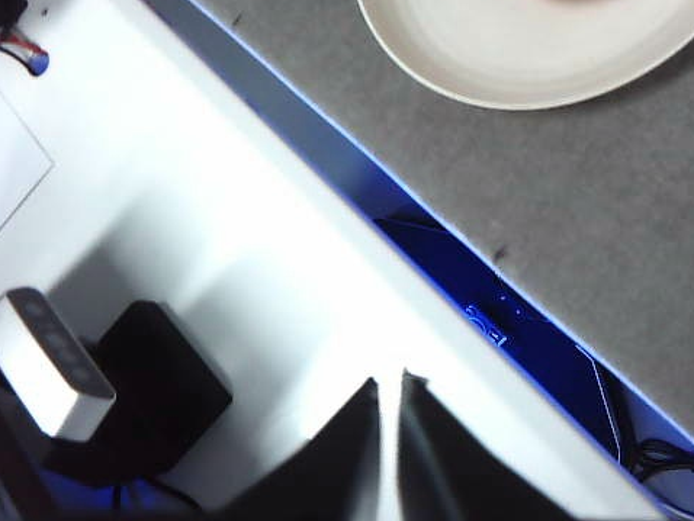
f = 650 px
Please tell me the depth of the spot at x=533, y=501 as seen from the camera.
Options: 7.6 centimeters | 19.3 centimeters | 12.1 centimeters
7.6 centimeters

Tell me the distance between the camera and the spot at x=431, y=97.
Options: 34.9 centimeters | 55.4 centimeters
34.9 centimeters

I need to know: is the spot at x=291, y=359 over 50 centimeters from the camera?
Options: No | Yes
No

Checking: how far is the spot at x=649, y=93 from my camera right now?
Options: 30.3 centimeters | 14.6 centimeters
30.3 centimeters

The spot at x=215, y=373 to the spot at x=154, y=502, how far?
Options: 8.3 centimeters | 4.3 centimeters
8.3 centimeters

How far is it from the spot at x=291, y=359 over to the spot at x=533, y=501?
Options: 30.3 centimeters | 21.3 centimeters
30.3 centimeters

